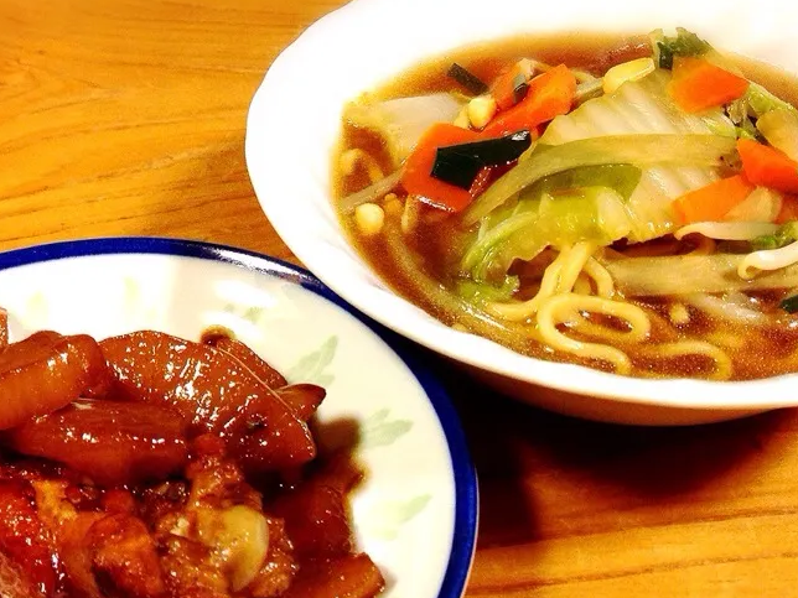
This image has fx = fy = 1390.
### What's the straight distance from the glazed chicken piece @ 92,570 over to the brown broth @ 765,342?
around 17.9 centimeters

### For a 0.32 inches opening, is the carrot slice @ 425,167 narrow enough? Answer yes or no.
no

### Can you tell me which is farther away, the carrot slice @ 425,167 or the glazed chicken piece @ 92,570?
the carrot slice

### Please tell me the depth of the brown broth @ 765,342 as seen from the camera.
around 35.6 centimeters

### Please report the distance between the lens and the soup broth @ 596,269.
around 36.7 centimeters

